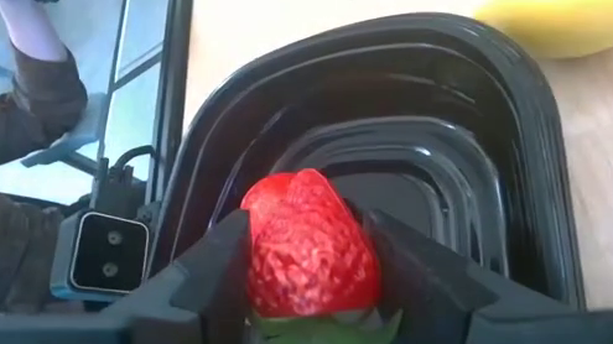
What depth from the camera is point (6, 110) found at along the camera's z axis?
1.777 ft

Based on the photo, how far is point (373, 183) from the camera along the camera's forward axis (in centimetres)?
18.4

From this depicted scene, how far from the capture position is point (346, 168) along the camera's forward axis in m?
0.192

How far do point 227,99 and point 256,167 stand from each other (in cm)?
4.0

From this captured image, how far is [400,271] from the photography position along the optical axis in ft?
0.291

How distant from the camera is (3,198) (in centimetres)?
52.3

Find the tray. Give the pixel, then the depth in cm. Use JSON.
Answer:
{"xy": [500, 77], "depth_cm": 12.7}

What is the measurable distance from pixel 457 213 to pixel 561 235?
53 millimetres

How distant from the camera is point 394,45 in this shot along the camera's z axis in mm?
153

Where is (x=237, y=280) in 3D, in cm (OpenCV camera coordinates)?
(-1.4, 2.1, 7.8)

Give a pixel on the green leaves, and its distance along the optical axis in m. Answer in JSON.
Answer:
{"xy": [313, 335], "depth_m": 0.095}

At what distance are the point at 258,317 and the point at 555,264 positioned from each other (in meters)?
0.075

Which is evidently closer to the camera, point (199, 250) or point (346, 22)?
point (199, 250)

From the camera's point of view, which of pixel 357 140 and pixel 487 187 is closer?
pixel 487 187

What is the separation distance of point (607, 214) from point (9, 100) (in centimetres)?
67.9

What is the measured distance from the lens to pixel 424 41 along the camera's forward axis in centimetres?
14.5

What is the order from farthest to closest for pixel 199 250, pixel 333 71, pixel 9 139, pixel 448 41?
pixel 9 139 → pixel 333 71 → pixel 448 41 → pixel 199 250

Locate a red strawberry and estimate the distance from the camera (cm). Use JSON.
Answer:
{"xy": [307, 255], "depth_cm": 8.9}

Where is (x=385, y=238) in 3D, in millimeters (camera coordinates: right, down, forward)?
(18, 15, 92)

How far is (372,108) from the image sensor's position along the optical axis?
0.591 ft
